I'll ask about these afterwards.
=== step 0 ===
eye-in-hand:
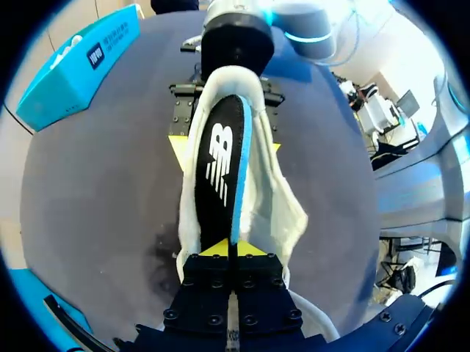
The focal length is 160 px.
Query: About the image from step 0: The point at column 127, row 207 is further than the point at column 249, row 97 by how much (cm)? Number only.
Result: 6.2
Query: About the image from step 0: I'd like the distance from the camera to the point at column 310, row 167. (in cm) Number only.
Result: 22.6
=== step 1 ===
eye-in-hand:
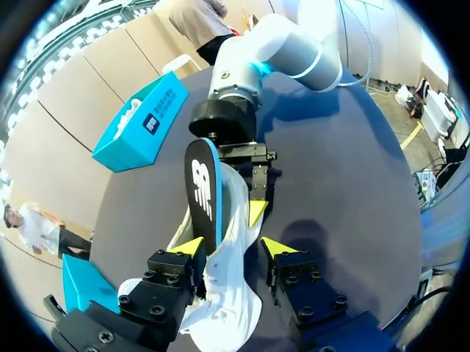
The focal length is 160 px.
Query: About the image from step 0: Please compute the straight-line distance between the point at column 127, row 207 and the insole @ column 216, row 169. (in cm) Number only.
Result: 14.6
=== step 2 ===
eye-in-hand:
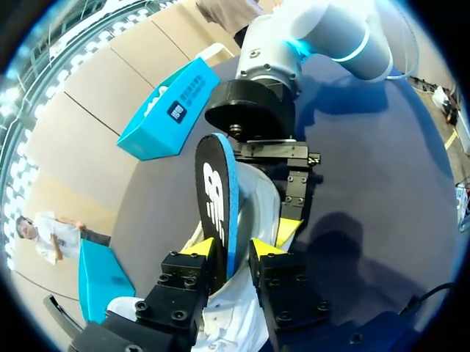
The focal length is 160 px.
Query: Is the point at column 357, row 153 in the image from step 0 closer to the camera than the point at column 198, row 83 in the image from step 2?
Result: Yep
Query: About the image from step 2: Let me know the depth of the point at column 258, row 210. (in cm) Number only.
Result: 12.5
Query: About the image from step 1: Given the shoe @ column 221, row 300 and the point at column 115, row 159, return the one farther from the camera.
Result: point at column 115, row 159
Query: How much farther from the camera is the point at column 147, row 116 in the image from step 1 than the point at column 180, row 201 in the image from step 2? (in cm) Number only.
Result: 6.5
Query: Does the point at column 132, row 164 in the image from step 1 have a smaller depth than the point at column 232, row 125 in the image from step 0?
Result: Nope
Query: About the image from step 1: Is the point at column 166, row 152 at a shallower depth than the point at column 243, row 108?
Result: Nope
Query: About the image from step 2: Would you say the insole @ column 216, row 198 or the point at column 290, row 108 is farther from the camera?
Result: point at column 290, row 108
